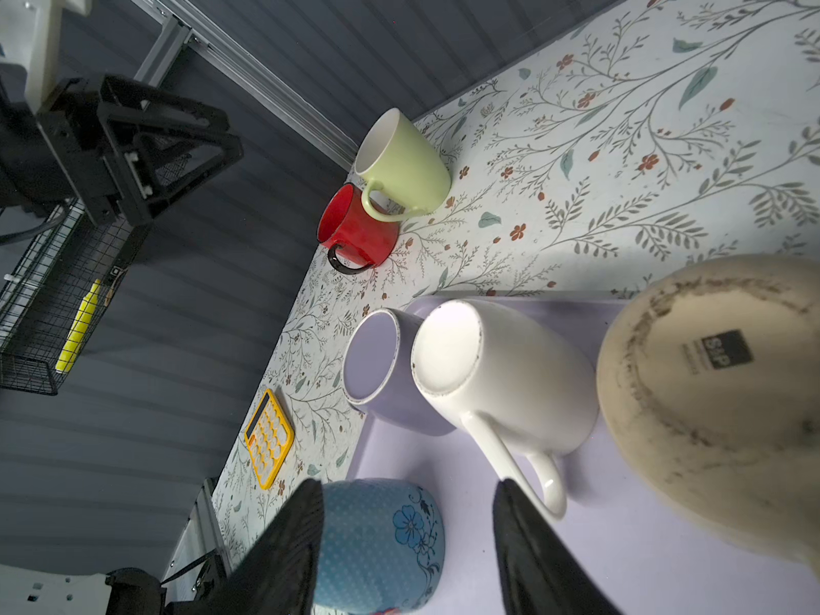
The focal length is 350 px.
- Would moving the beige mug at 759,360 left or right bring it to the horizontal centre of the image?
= left
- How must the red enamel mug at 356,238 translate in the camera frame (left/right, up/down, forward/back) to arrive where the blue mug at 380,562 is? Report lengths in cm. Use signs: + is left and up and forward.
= (-5.1, -23.5, -23.2)
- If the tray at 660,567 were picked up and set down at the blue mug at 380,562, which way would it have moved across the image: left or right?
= left
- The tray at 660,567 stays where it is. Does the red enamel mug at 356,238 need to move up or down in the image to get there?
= down
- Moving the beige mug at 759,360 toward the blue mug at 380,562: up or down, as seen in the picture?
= down
